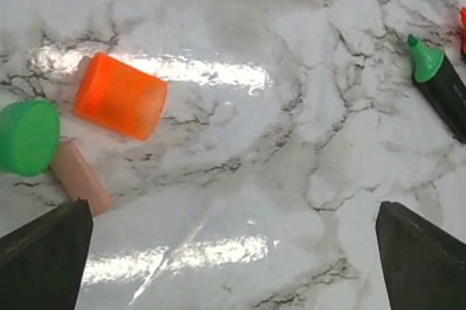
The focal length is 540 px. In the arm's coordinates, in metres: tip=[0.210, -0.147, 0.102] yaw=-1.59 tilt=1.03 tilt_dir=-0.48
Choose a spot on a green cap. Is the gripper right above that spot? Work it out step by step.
Green cap: at (23, 137)
Where the gripper would land: (112, 192)
Error right in the picture: about -0.041 m
Error up in the picture: about 0.022 m
Picture right, in the arm's axes = (cos(yaw), sin(yaw)) = (cos(-1.59), sin(-1.59)) = (-0.019, -1.000)
Picture up, in the arm's axes = (-sin(yaw), cos(yaw)) = (1.000, -0.019)
Move = error right * picture right + error up * picture up = -0.041 * (-0.019, -1.000) + 0.022 * (1.000, -0.019) = (0.023, 0.041) m
Goal = tip + move = (0.210, -0.147) + (0.023, 0.041) = (0.233, -0.106) m
Distance to move = sqrt(0.023^2 + 0.041^2) = 0.047 m
Lined up (within 0.02 m)? 0.047 >= 0.02, so no
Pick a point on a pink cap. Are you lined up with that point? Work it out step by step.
Pink cap: at (79, 175)
Where the gripper would land: (112, 192)
Error right in the picture: about -0.016 m
Error up in the picture: about 0.009 m
Picture right, in the arm's axes = (cos(yaw), sin(yaw)) = (cos(-1.59), sin(-1.59)) = (-0.019, -1.000)
Picture up, in the arm's axes = (-sin(yaw), cos(yaw)) = (1.000, -0.019)
Move = error right * picture right + error up * picture up = -0.016 * (-0.019, -1.000) + 0.009 * (1.000, -0.019) = (0.009, 0.016) m
Goal = tip + move = (0.210, -0.147) + (0.009, 0.016) = (0.219, -0.131) m
Distance to move = sqrt(0.009^2 + 0.016^2) = 0.018 m
Lined up (within 0.02 m)? 0.018 < 0.02, so yes
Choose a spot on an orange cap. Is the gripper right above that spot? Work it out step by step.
Orange cap: at (120, 96)
Where the gripper would land: (112, 192)
Error right in the picture: about -0.003 m
Error up in the picture: about 0.039 m
Picture right, in the arm's axes = (cos(yaw), sin(yaw)) = (cos(-1.59), sin(-1.59)) = (-0.019, -1.000)
Picture up, in the arm's axes = (-sin(yaw), cos(yaw)) = (1.000, -0.019)
Move = error right * picture right + error up * picture up = -0.003 * (-0.019, -1.000) + 0.039 * (1.000, -0.019) = (0.039, 0.002) m
Goal = tip + move = (0.210, -0.147) + (0.039, 0.002) = (0.249, -0.145) m
Distance to move = sqrt(0.039^2 + 0.002^2) = 0.039 m
Lined up (within 0.02 m)? 0.039 >= 0.02, so no
